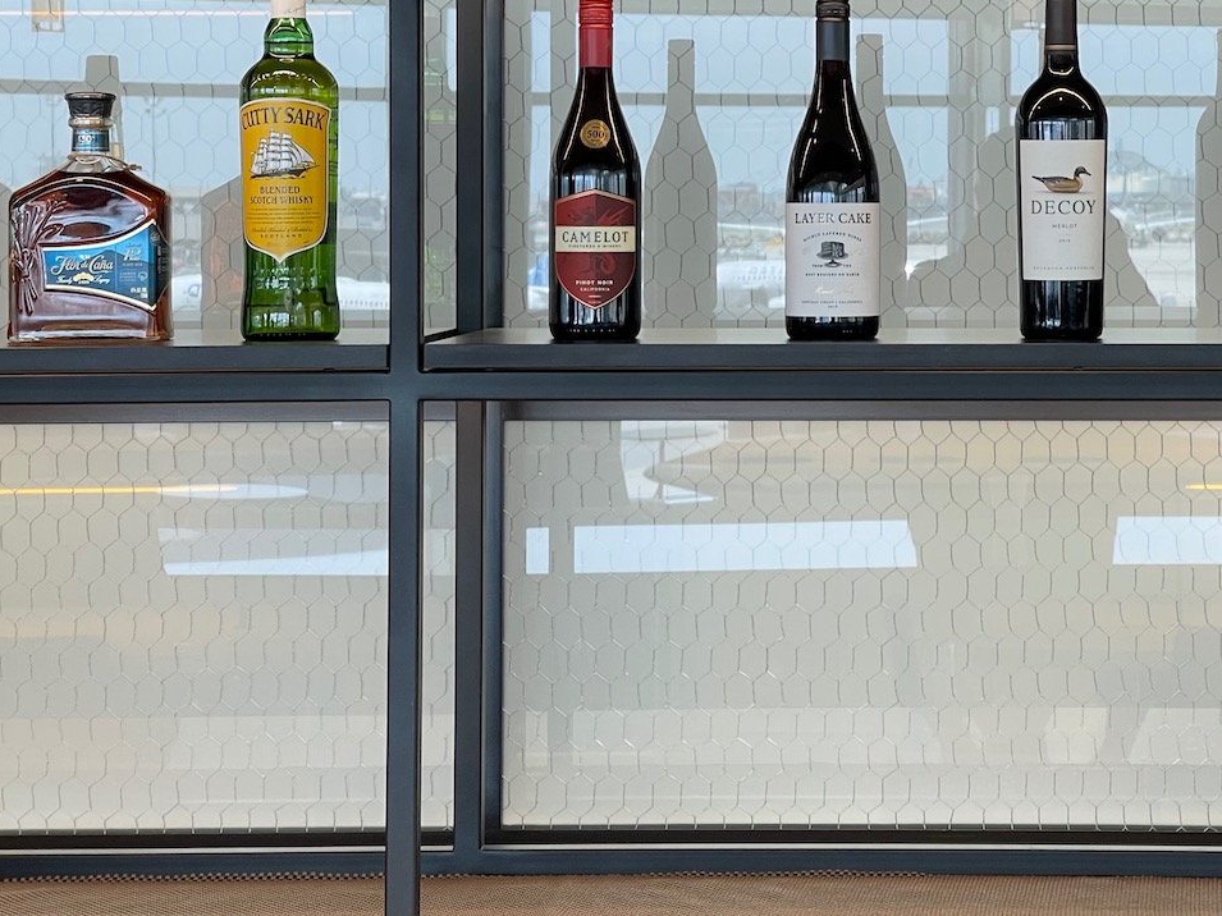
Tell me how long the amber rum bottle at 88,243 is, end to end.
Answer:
0.21 metres
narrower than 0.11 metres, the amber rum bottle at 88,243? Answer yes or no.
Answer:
no
